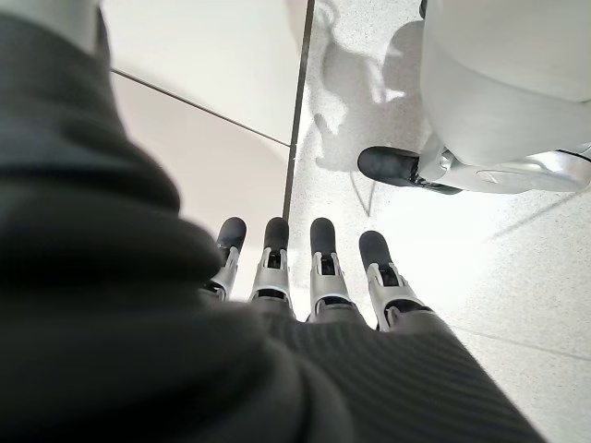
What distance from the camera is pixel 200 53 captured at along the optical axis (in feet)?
0.95

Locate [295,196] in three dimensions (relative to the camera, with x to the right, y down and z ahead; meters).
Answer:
(0.050, -0.061, 0.587)

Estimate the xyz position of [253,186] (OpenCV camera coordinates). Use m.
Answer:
(-0.029, -0.056, 0.407)

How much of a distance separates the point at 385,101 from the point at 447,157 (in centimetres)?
29.7

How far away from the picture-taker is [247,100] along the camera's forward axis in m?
0.37

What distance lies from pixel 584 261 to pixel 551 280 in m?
0.05

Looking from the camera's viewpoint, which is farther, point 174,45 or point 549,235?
point 549,235

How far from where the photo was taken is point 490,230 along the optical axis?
0.46 m

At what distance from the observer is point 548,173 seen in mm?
214

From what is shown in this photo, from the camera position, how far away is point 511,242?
1.483 feet

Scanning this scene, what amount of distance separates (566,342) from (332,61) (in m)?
0.64

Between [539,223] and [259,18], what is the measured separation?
0.53m

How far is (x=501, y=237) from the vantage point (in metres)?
0.46

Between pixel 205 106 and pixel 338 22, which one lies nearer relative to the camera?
pixel 205 106

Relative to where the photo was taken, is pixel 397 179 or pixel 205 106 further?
pixel 397 179

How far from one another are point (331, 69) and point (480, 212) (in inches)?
15.28

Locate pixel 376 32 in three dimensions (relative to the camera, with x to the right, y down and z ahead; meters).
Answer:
(0.198, -0.369, 0.523)

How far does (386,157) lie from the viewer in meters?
0.50

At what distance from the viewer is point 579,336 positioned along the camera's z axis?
41.4 centimetres

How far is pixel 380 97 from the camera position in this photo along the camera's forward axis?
1.724ft

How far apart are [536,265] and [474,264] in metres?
0.09
